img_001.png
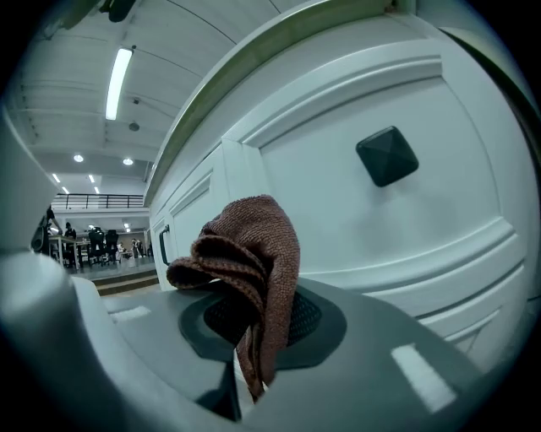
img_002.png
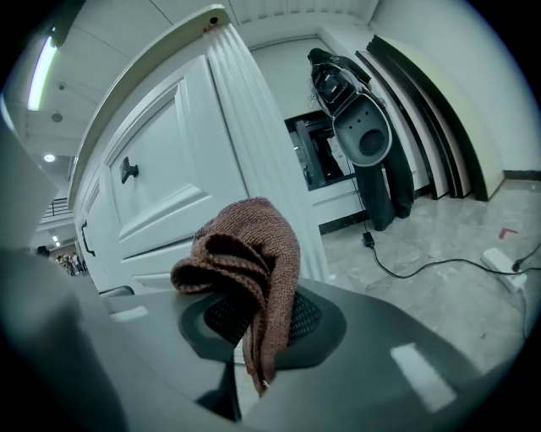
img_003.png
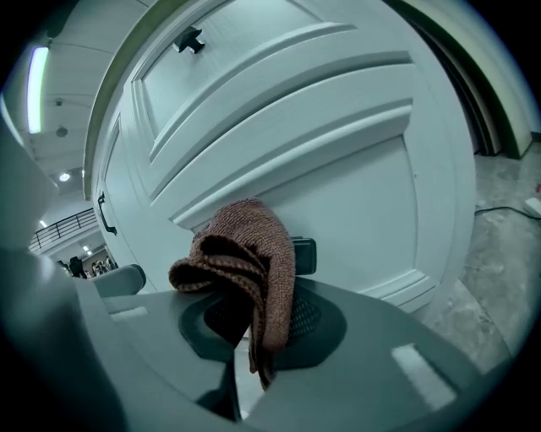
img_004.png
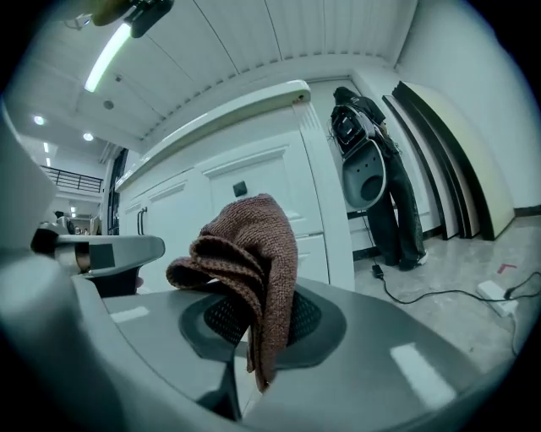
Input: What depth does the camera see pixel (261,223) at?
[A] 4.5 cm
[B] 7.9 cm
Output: B
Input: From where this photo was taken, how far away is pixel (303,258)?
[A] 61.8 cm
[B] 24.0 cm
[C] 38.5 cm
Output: B
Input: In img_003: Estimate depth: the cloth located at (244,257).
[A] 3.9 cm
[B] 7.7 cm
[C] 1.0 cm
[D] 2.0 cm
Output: B
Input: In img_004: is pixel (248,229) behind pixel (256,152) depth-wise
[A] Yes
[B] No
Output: B
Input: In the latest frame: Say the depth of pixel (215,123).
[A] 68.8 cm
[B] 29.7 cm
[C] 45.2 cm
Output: B
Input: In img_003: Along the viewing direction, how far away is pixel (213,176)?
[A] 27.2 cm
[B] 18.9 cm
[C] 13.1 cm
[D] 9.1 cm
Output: D
